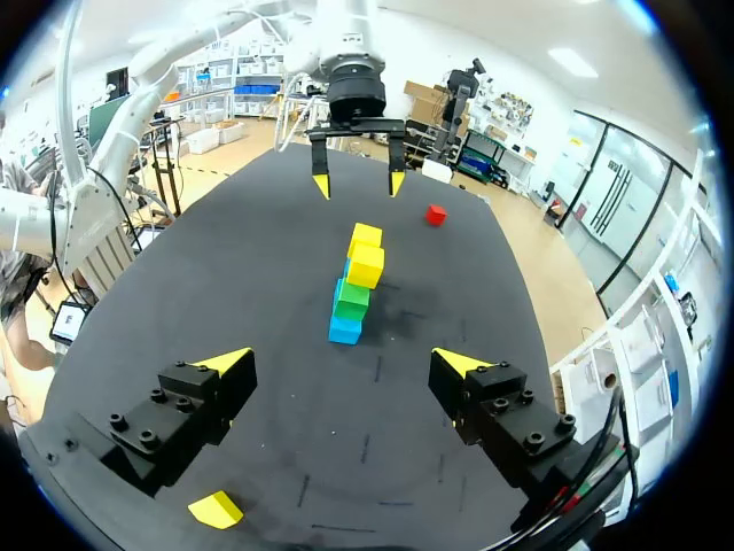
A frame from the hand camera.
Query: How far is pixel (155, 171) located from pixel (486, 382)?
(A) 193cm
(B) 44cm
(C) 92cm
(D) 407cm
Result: A
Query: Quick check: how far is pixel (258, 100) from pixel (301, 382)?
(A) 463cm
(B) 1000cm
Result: A
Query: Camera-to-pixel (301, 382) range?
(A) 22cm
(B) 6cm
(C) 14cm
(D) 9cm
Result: A
